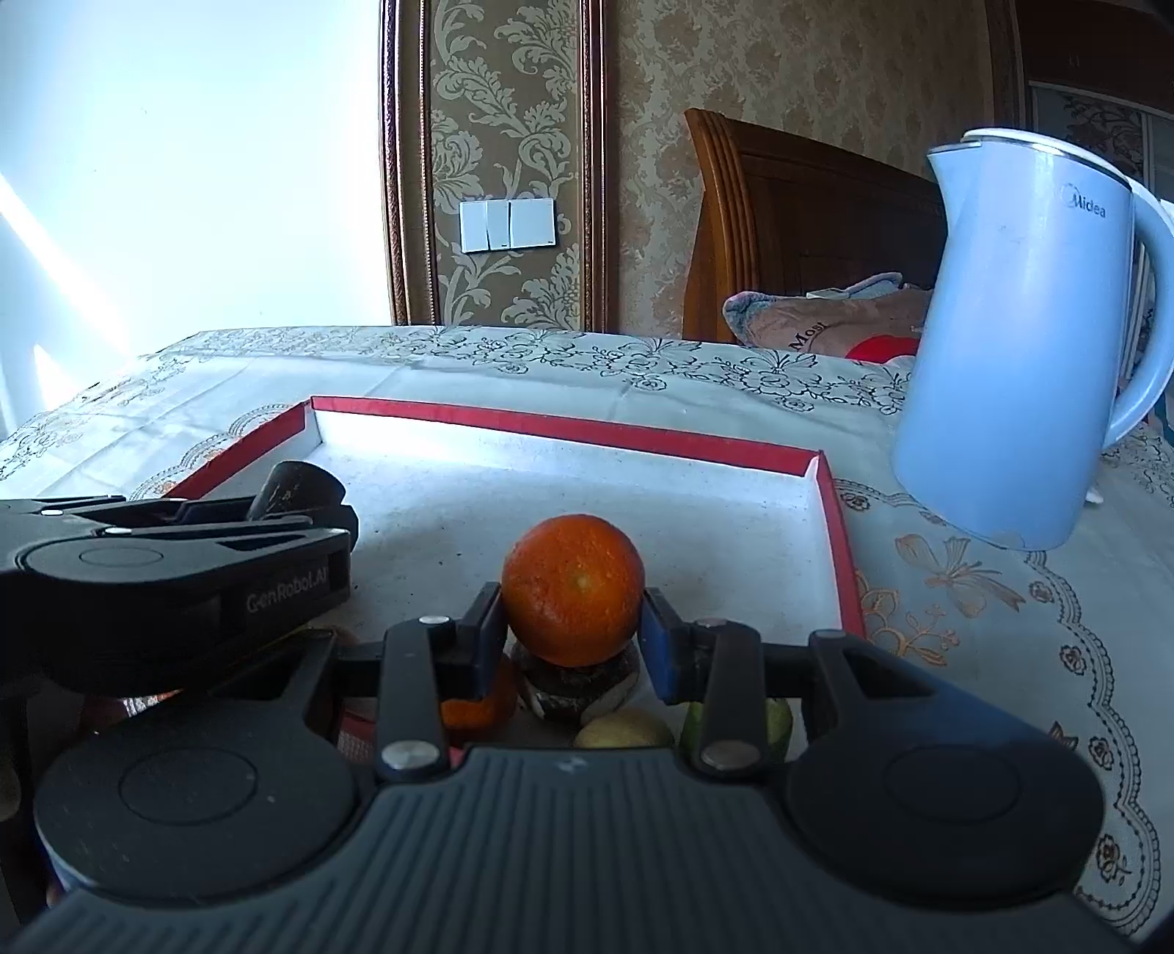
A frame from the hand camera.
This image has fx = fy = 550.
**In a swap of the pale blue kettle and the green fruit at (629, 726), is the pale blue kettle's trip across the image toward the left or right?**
Left

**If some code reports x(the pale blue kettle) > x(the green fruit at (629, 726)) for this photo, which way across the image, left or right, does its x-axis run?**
Right

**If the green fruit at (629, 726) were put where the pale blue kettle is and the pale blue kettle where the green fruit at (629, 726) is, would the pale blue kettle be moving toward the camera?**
Yes

